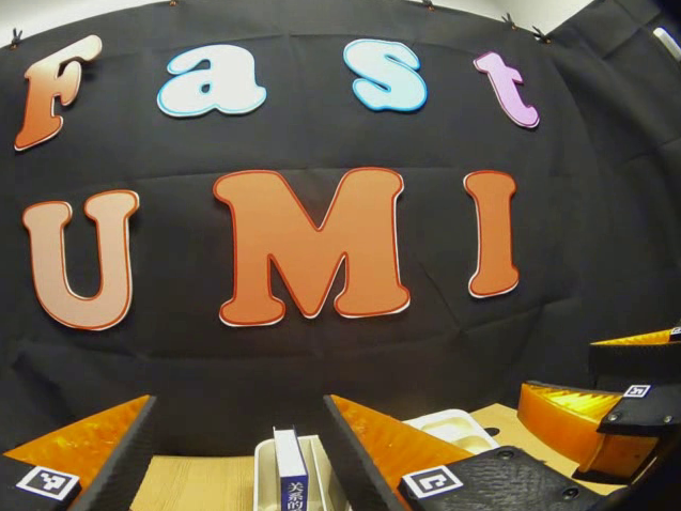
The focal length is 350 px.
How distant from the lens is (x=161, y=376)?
0.588m

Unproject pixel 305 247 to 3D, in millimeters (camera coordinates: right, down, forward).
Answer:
(-67, -17, 648)

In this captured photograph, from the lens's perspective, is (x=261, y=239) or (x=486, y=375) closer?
(x=261, y=239)

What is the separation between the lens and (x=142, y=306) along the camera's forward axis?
1.873 feet

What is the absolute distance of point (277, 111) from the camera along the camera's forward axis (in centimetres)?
66.7

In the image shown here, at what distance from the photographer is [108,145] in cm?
56.7

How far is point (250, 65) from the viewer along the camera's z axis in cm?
65.6

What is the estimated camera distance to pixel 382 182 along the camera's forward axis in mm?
701

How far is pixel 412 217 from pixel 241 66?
54.1 centimetres

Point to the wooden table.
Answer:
(205,502)

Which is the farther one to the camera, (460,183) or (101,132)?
(460,183)

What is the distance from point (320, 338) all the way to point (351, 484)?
22.91 inches

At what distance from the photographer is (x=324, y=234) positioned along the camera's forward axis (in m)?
0.659

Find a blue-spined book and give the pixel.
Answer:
[290,509]

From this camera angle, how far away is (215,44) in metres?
0.637

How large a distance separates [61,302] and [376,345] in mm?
682

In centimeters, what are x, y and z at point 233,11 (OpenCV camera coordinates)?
(-21.7, -73.3, 65.4)

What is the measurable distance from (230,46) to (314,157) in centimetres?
38.6
